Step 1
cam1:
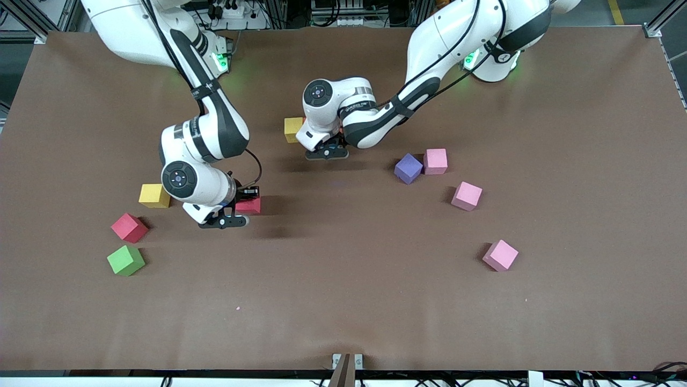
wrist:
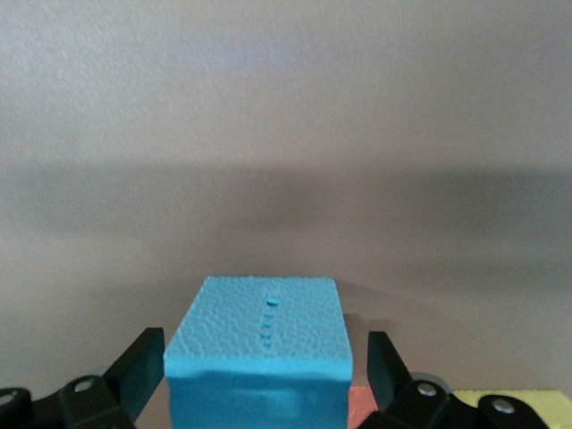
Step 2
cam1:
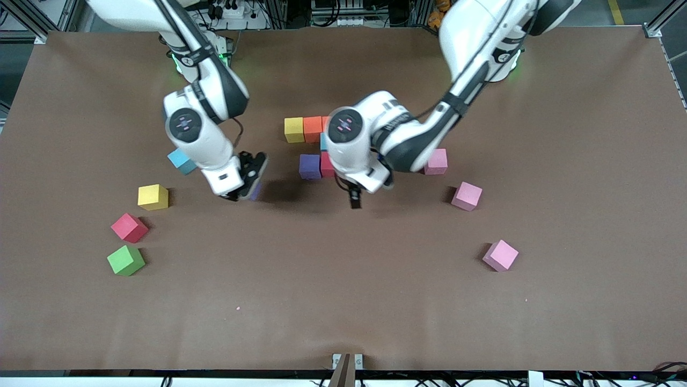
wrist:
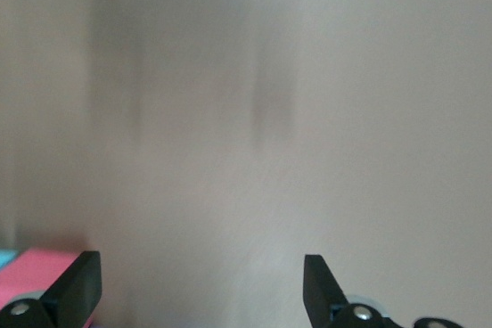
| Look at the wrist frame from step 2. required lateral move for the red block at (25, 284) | left |
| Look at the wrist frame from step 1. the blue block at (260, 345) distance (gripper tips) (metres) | 0.060 |
